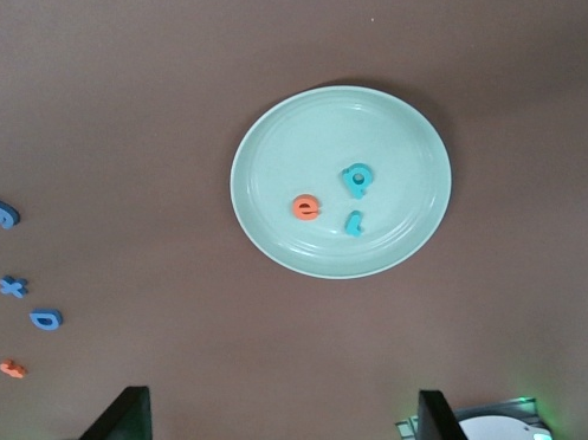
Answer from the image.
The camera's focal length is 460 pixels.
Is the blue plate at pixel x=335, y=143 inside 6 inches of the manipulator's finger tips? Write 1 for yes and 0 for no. 0
